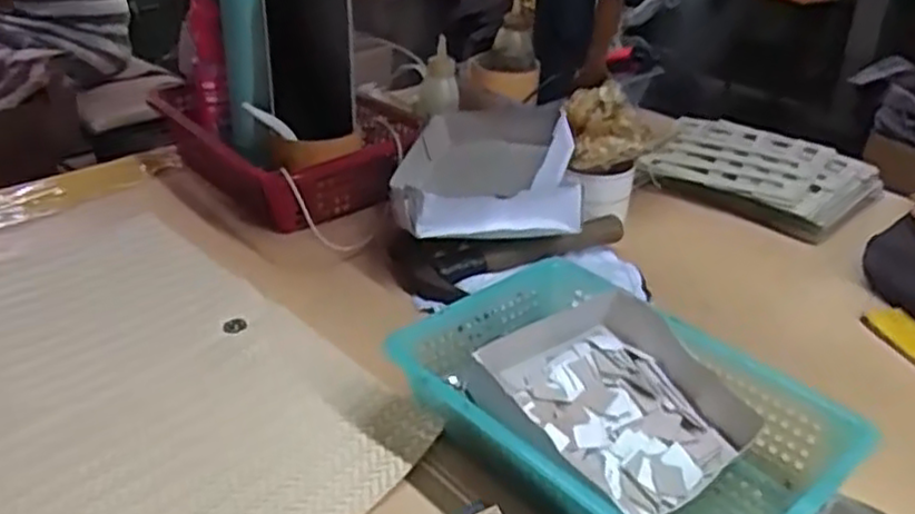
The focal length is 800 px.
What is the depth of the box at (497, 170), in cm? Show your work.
Endpoints: (389, 185), (580, 185)
Actual size: about 16.7 cm
Apparent size = 580 - 389 = 191 px
Distance = focal length * actual size / apparent size = 800 * 16.7 / 191 = 69.9 cm
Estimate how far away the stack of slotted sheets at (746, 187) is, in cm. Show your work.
Endpoints: (676, 120), (879, 196)
Actual size: about 22.6 cm
Apparent size = sqrt((879 - 676)^2 + (196 - 120)^2) = 217 px
Distance = focal length * actual size / apparent size = 800 * 22.6 / 217 = 83.3 cm
